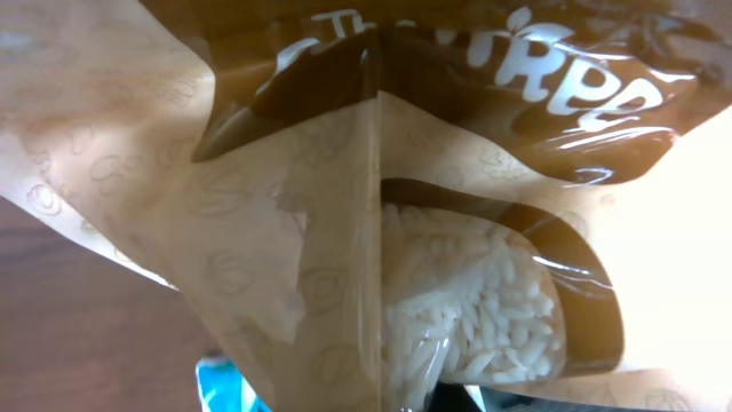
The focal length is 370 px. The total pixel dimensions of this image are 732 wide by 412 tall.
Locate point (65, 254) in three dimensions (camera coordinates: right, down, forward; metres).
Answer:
(-0.408, 0.064, 0.495)

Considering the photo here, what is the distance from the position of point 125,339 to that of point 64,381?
68 mm

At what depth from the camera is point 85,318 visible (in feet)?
1.474

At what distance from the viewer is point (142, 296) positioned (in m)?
0.469

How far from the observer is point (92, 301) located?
0.462 m

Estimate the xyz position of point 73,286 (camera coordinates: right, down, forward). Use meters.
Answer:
(-0.378, 0.102, 0.472)

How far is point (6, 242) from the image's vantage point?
50.1 cm

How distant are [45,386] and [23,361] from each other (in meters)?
0.044

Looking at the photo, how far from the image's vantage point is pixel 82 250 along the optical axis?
19.70 inches

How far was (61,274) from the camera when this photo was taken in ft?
1.573

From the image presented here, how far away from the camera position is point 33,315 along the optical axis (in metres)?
0.449

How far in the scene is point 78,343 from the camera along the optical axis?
433 mm

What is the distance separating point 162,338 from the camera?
442 millimetres

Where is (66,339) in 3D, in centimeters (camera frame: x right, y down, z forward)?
(-35.7, 15.7, 43.5)
